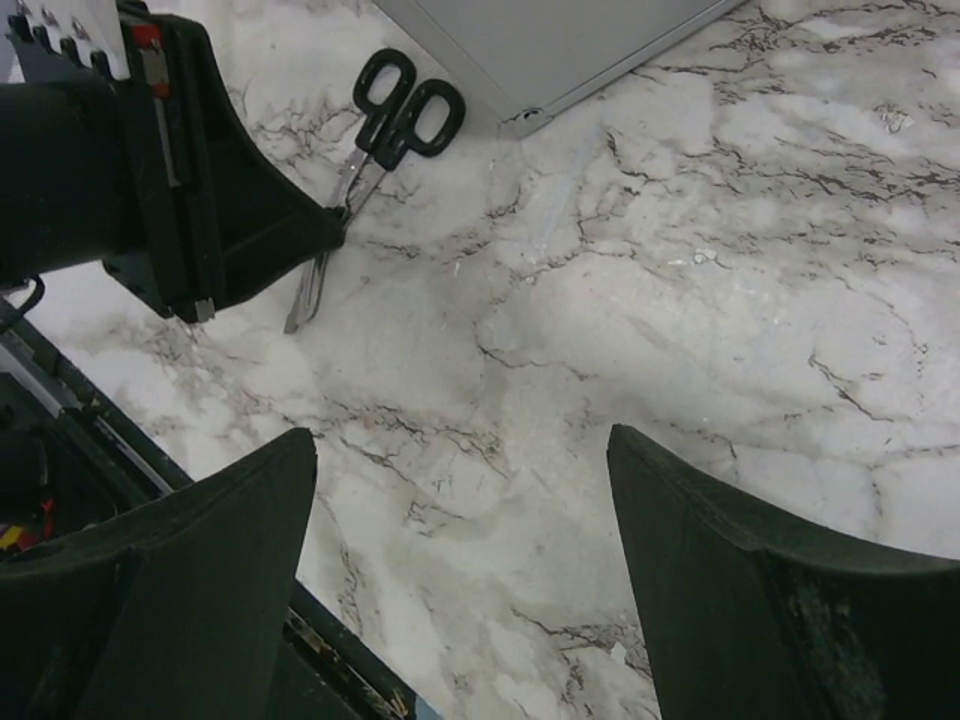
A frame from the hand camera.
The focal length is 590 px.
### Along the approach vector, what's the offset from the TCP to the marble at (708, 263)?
7.9 cm

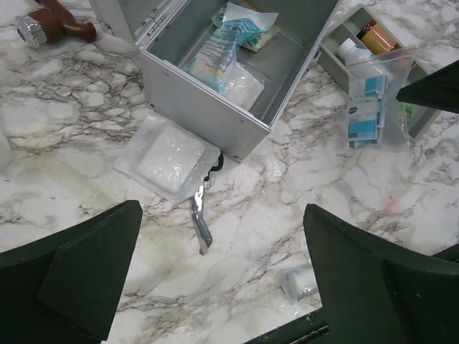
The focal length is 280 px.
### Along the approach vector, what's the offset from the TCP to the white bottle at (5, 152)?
14.4 cm

